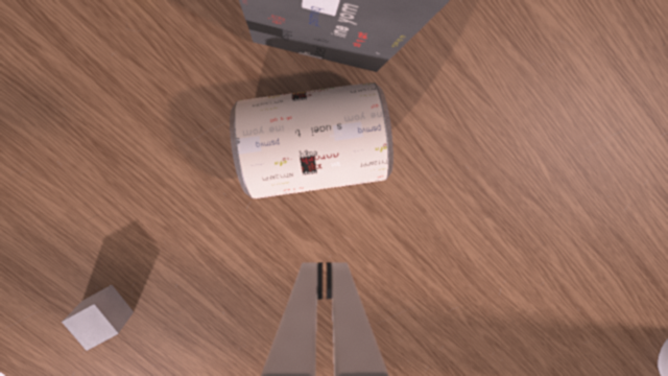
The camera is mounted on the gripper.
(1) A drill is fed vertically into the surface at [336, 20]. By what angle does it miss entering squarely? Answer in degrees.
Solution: 78
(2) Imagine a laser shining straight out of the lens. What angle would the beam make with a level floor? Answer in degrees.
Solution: 74
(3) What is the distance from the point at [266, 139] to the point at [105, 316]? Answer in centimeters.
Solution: 21.8
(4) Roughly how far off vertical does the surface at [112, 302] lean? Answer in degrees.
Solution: 0
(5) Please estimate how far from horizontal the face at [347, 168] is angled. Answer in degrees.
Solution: 28
